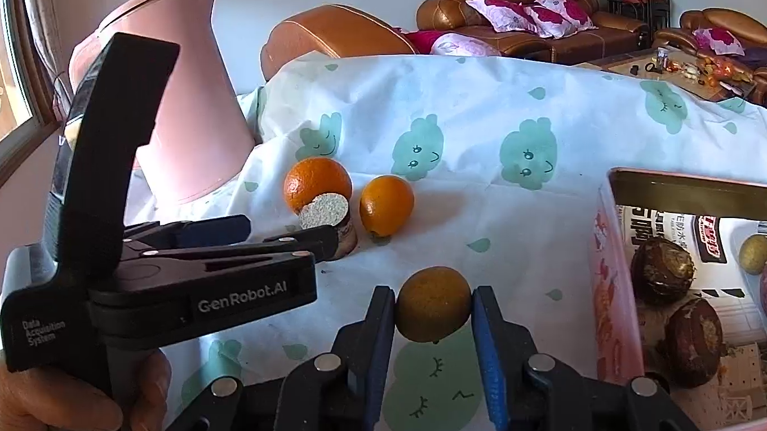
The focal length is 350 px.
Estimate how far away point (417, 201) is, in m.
0.246
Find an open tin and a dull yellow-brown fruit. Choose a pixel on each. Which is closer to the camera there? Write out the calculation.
Open tin: pixel (708, 189), depth: about 16.5 cm
Dull yellow-brown fruit: pixel (433, 311), depth: about 10.8 cm
Comparison: 10.8 < 16.5
Answer: dull yellow-brown fruit
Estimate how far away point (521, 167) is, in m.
0.258
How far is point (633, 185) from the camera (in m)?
0.180
